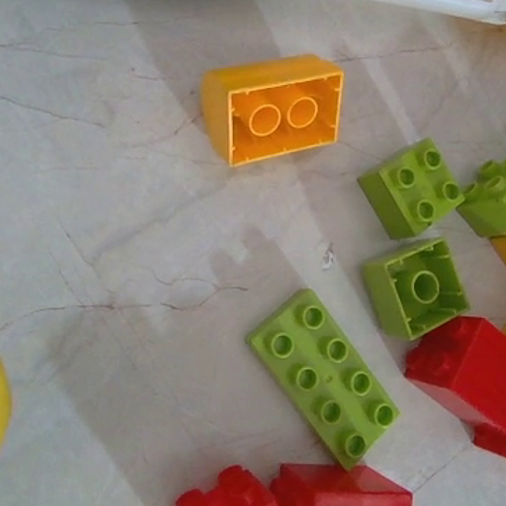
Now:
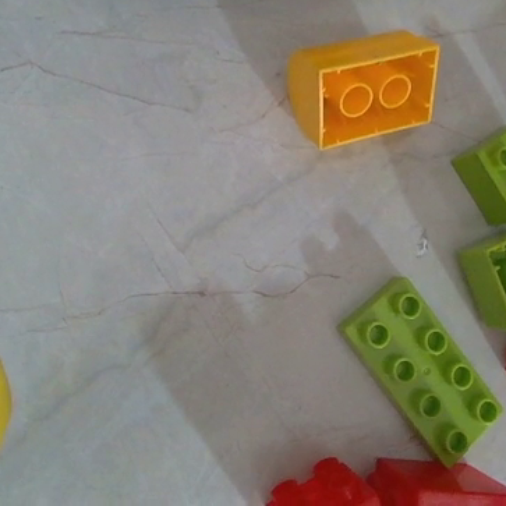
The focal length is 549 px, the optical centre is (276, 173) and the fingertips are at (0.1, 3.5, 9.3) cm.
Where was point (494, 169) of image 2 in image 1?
[394, 187]
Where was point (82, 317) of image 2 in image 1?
out of view
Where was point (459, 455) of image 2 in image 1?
[357, 457]
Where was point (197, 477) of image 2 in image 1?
[101, 491]
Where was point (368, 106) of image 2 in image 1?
[277, 126]
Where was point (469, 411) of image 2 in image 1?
[367, 416]
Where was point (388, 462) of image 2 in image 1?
[291, 467]
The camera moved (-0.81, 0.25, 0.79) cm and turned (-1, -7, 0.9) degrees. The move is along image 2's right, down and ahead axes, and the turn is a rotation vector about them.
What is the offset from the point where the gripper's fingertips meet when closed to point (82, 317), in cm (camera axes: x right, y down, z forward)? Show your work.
Match in image 1: out of view, so can't triangulate
Estimated depth ≈ 18.4 cm
Right of the camera = (x - centre x) · depth / focal length = (82 - 276) · 18.4 / 549 = -6.5 cm
Down from the camera = (y - centre y) · depth / focal length = (317 - 173) · 18.4 / 549 = 4.8 cm
Offset = (right, down, depth) - fingertips = (-6.5, 4.8, 18.4) - (0.1, 3.5, 9.3) = (-6.6, 1.3, 9.1) cm
Would closing now pinch that exact spot? no
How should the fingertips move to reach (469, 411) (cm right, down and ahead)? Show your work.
Match in image 1: (367, 416)
Lens distortion: small
Without the rotation = (367, 416) rotated by (1, 7, -0.9) degrees = (441, 409)
Disparity in x = 441 - 469 = -28 px
Pixels from centre = 441 - 276 = 165 px
Depth = (focal length · move right - pixels from centre · move ahead) / disparity = (549 · (-0.81) - 165 · 0.79) / (-28) = (-444.69 - 130.35) / (-28) = -575.04 / (-28) = 20.5 cm
Right of the camera = (x - centre x) · depth / focal length = (469 - 276) · 20.5 / 549 = 7.2 cm
Down from the camera = (y - centre y) · depth / focal length = (411 - 173) · 20.5 / 549 = 8.9 cm
Offset = (right, down, depth) - fingertips = (7.2, 8.9, 20.5) - (0.1, 3.5, 9.3) = (7.1, 5.4, 11.2) cm
Would closing now pinch that exact spot? no
